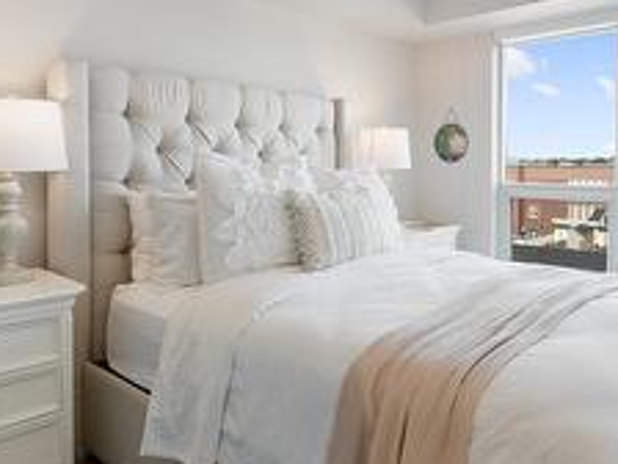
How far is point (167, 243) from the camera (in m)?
2.240
